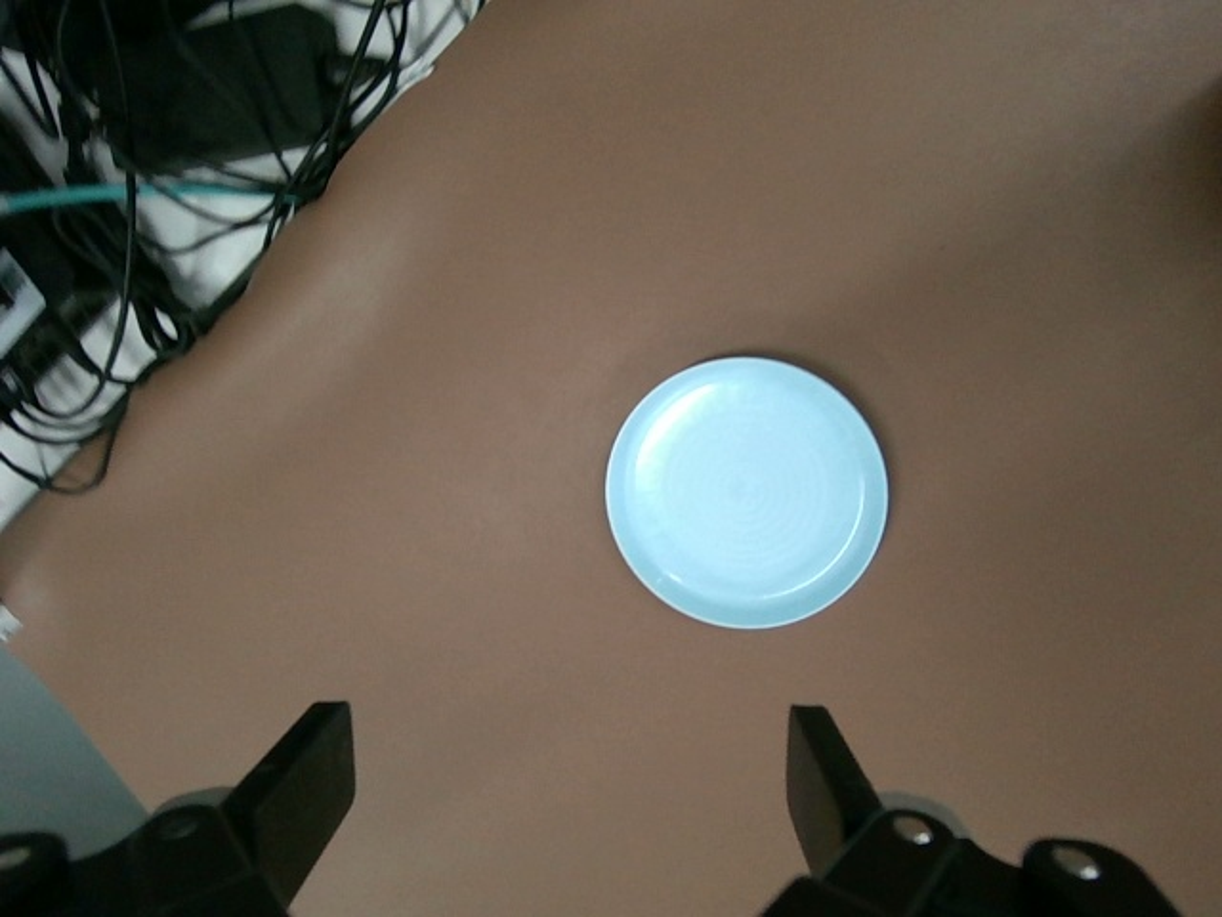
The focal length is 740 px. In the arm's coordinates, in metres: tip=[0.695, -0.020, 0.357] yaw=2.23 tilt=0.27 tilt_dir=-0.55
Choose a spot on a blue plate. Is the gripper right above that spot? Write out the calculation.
Blue plate: pixel (745, 469)
Where the gripper would land: (731, 464)
Offset right in the image ~ 0.010 m
Offset up in the image ~ -0.004 m
Image right, in the arm's axes = (cos(yaw), sin(yaw)) = (cos(2.23), sin(2.23)) = (-0.612, 0.790)
Image up, in the arm's axes = (-sin(yaw), cos(yaw)) = (-0.790, -0.612)
Move = offset right * image right + offset up * image up = 0.010 * (-0.612, 0.790) + (-0.004) * (-0.790, -0.612) = (-0.003, 0.010) m
Target = tip + move = (0.695, -0.020) + (-0.003, 0.010) = (0.692, -0.010) m
Length of the move = sqrt((-0.003)**2 + 0.010**2) = 0.010 m
Lined up (within 0.02 m)? 0.010 < 0.02, so yes
